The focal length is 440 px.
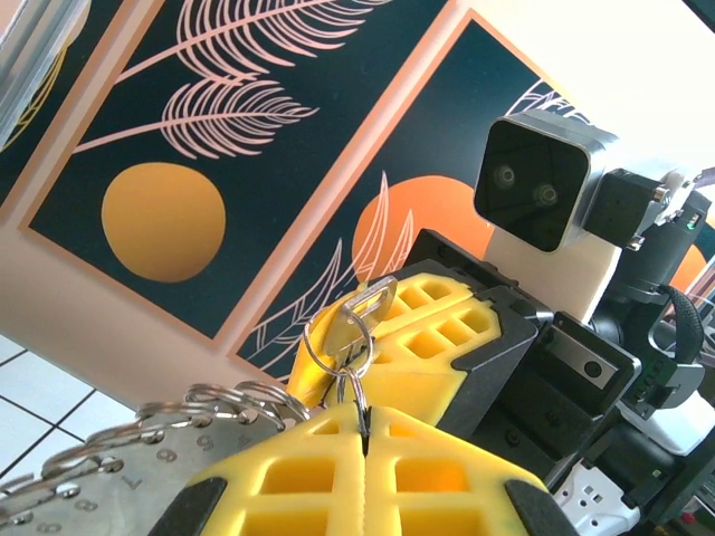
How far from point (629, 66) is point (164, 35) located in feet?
2.194

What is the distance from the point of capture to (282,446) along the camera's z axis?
73mm

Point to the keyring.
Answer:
[341, 372]

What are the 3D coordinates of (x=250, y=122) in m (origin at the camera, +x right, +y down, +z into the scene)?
(-0.149, -0.211, 0.628)

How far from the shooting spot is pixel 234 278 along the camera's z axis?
0.673 m

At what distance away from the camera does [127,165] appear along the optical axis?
24.70 inches

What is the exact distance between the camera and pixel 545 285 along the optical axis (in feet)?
0.591

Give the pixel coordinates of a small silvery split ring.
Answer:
[360,385]

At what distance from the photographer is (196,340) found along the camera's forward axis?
26.93 inches

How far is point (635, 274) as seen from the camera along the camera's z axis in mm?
219

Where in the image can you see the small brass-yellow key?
[349,324]

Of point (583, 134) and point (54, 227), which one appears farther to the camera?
point (54, 227)

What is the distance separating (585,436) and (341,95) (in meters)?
0.573

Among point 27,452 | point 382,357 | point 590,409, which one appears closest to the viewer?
point 382,357

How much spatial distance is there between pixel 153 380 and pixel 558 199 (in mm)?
677

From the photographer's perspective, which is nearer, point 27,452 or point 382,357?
point 382,357

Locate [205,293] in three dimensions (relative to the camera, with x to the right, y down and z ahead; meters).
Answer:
(-0.229, 0.034, 0.673)

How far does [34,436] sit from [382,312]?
51.5cm

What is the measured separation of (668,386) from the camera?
0.246 metres

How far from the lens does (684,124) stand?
0.674 meters
